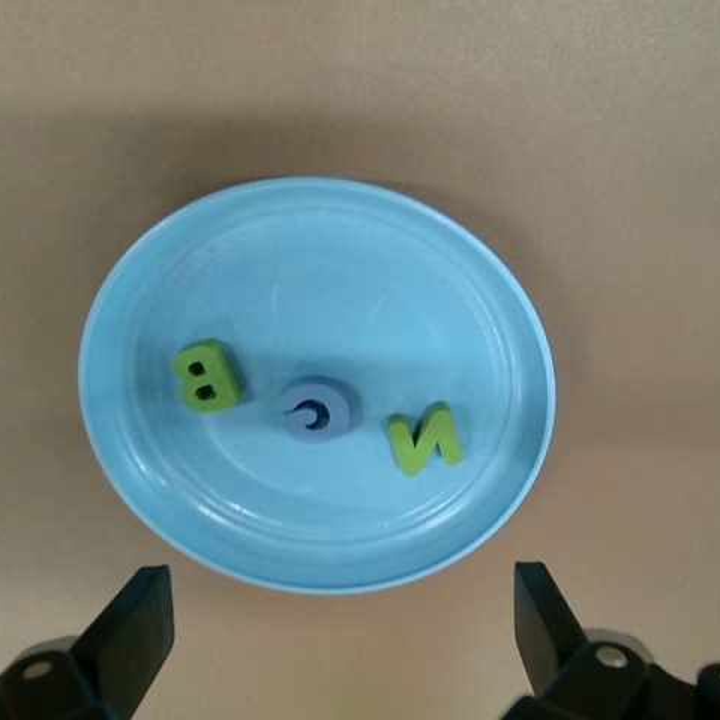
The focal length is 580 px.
1. For this image, determine the depth of the blue plate at (320,270).
Roughly 237 millimetres.
2. What side-to-side motion aligns the claw with the blue plate at (320,270)?
Looks like 13 millimetres to the left.
3. Based on the wrist camera, what up or down move of the end effector aligns it with the blue plate at (320,270)?
Roughly 88 millimetres up.
